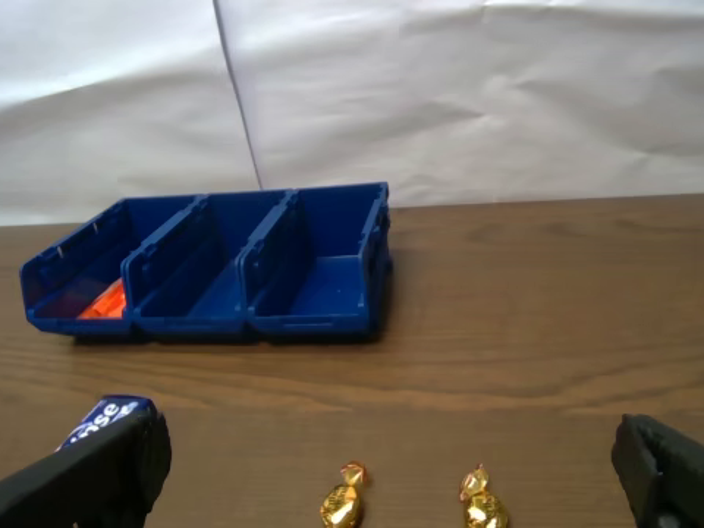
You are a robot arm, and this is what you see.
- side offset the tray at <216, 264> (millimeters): 194 to the left
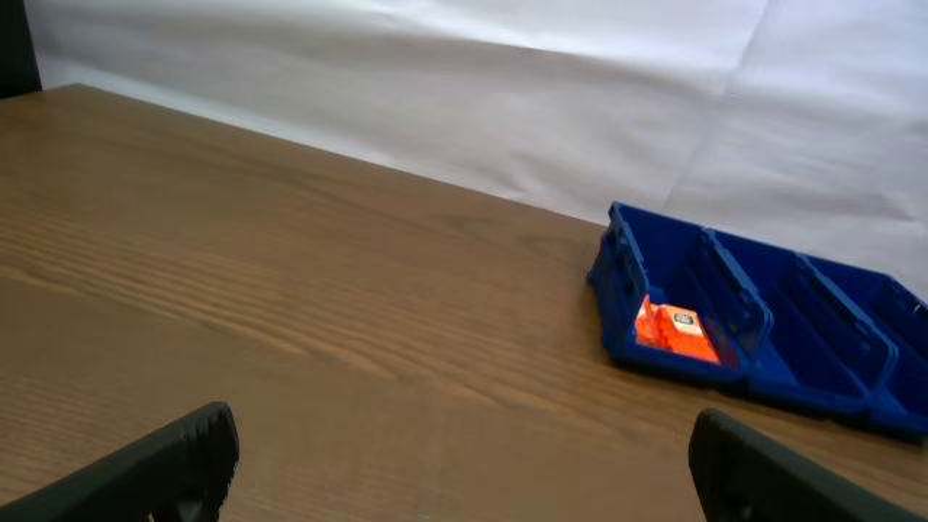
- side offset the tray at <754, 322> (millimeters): 213 to the right
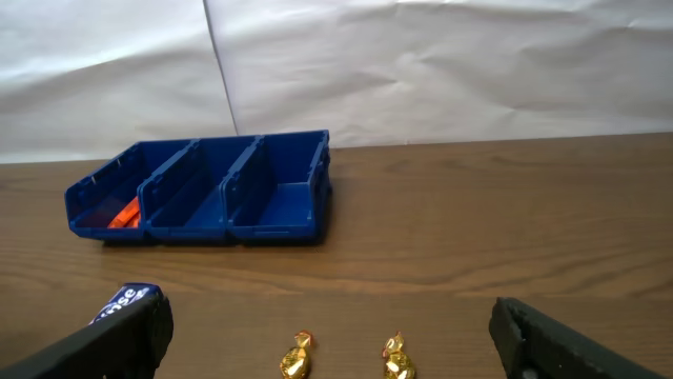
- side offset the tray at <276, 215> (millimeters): 82 to the left
